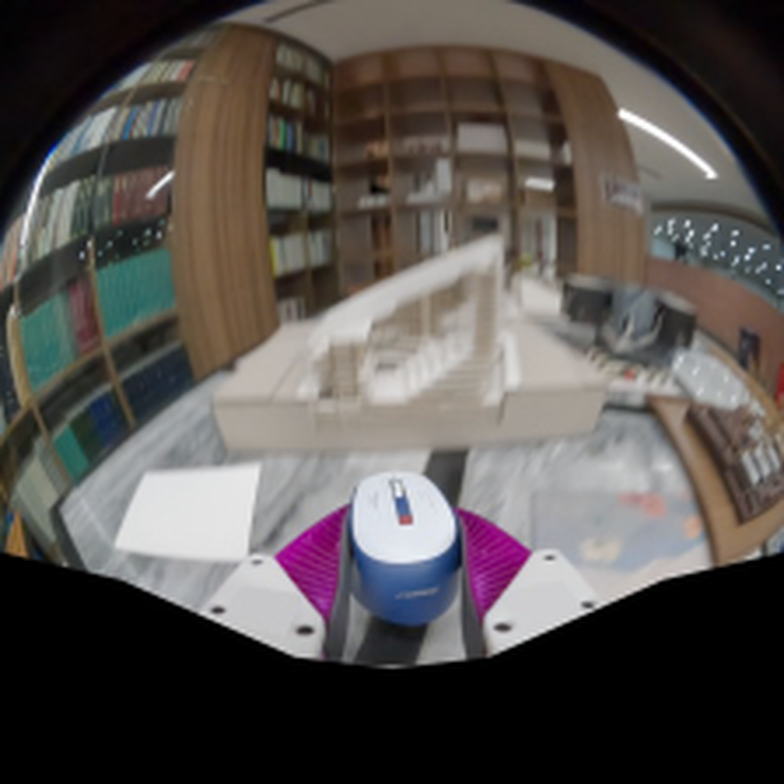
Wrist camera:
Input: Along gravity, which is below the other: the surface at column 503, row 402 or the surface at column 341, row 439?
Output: The surface at column 341, row 439
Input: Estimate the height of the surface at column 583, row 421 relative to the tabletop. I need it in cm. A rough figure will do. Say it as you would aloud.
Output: Three centimetres
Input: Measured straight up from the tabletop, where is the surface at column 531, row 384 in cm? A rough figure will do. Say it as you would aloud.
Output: Nine centimetres
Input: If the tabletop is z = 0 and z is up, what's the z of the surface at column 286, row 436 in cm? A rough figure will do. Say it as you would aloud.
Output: Three centimetres
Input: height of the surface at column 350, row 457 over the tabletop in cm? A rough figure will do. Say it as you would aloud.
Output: Zero centimetres
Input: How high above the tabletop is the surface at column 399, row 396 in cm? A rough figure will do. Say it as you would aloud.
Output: Eight centimetres
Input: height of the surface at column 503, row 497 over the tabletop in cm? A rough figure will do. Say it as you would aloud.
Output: Zero centimetres
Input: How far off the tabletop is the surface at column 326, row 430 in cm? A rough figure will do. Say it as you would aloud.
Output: Four centimetres
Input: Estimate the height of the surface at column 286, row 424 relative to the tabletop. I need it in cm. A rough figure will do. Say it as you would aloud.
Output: Five centimetres
